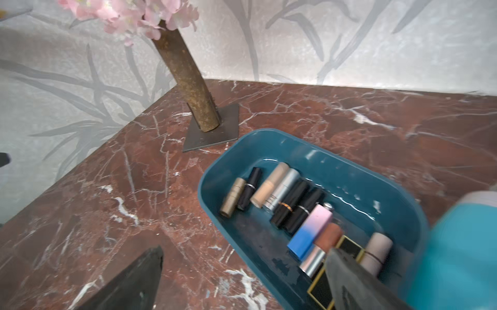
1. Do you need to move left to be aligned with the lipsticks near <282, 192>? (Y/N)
N
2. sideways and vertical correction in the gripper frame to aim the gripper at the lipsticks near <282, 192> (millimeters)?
right 59 millimeters / down 77 millimeters
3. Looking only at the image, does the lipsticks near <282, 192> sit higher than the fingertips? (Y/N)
Y
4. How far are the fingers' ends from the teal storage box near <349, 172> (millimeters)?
around 188 millimeters
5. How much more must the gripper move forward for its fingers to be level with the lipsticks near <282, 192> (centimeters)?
around 15.4 centimeters
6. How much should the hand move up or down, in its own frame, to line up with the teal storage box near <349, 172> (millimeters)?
down 28 millimeters
